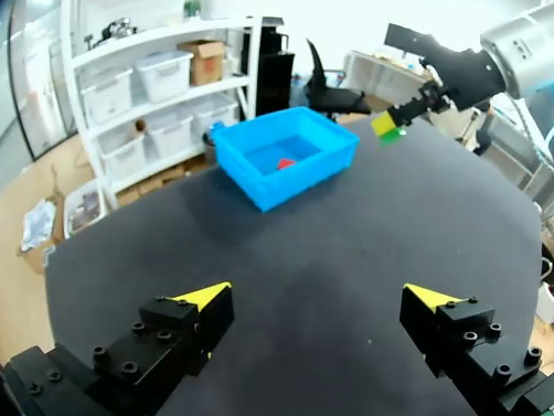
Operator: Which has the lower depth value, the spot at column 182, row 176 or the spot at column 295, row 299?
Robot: The spot at column 295, row 299.
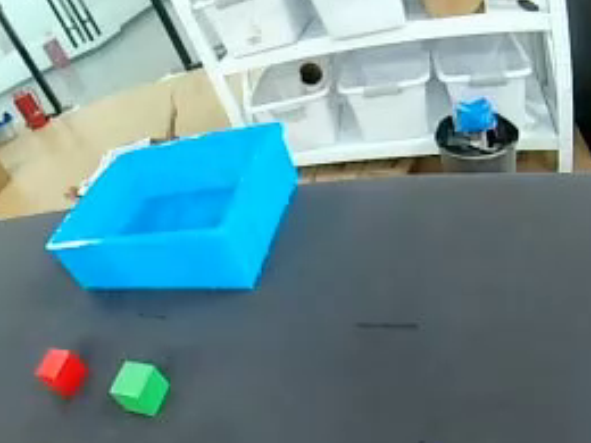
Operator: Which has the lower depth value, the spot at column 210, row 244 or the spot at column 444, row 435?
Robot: The spot at column 444, row 435.
